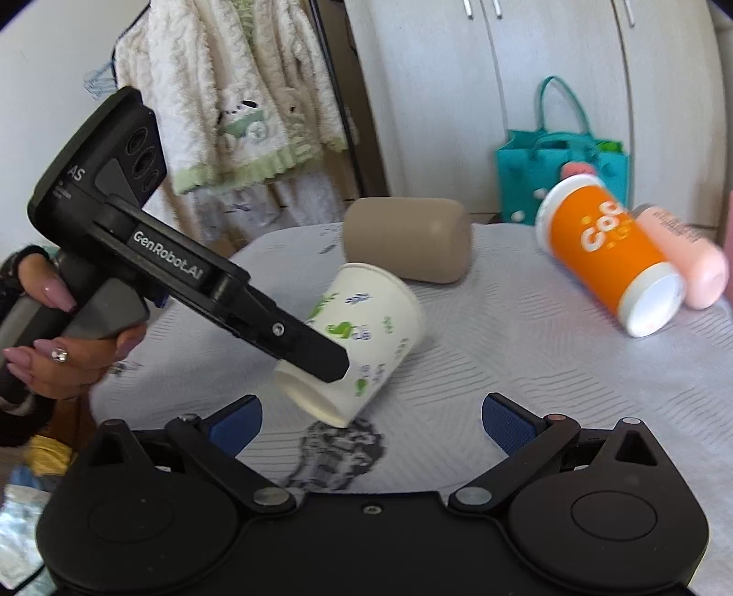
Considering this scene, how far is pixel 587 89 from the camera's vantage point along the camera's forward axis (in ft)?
1.971

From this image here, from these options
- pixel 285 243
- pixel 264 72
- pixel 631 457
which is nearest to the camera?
pixel 631 457

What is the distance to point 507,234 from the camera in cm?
36.2

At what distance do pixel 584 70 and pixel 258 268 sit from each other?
0.873 meters

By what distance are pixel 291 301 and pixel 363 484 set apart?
21.0 centimetres

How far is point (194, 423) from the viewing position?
82mm

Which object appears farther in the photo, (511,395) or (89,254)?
(511,395)

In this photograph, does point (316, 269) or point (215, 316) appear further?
point (316, 269)

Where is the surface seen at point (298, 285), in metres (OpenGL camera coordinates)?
(-0.072, 0.013, -0.359)

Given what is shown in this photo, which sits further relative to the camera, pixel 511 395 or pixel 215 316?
pixel 511 395

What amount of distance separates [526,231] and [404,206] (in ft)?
0.546

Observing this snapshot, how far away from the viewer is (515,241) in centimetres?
34.6

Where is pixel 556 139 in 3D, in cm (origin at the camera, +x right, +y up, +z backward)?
(39.7, 34.1, -58.8)

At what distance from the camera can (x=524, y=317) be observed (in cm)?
24.3

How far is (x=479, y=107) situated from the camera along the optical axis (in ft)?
2.450

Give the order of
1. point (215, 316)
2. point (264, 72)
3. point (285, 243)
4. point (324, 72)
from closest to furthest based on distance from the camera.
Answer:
point (215, 316)
point (285, 243)
point (264, 72)
point (324, 72)

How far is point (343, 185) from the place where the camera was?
43.44 inches

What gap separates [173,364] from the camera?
28.8 cm

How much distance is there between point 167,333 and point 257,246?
203mm

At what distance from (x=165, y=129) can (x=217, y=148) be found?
13.0 cm

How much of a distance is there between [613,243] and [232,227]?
4.925ft

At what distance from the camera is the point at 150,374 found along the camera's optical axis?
0.283 meters

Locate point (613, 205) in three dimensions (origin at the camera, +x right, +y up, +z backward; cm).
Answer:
(20.1, 8.0, -22.0)
